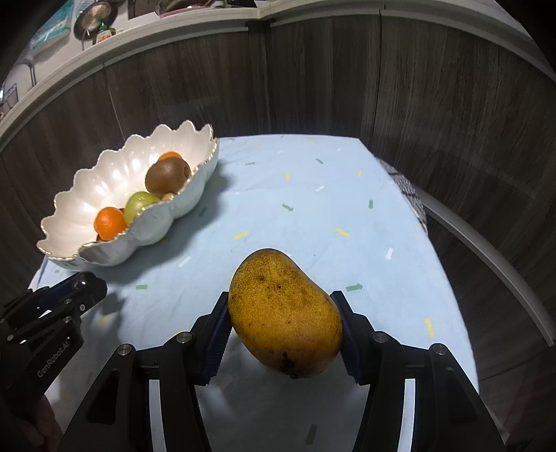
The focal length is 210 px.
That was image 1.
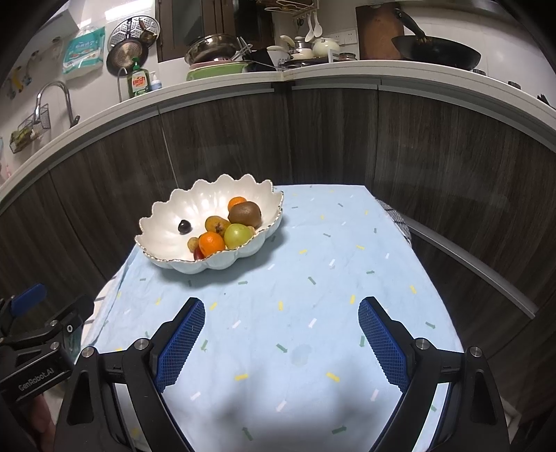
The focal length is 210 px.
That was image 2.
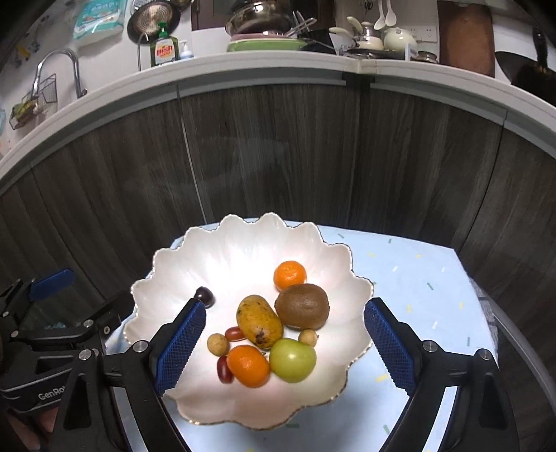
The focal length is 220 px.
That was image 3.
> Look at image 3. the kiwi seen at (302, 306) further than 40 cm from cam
No.
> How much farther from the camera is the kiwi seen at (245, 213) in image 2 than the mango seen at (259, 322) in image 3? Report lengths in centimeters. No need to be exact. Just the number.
16
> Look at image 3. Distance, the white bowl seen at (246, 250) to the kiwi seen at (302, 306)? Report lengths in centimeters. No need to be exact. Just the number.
14
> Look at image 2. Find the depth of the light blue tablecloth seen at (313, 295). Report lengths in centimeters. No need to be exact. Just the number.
28
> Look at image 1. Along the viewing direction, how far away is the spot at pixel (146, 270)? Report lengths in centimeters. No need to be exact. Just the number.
18
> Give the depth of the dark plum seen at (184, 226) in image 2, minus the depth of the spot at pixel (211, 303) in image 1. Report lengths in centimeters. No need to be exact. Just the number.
25
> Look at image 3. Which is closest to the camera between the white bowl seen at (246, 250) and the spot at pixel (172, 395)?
spot at pixel (172, 395)
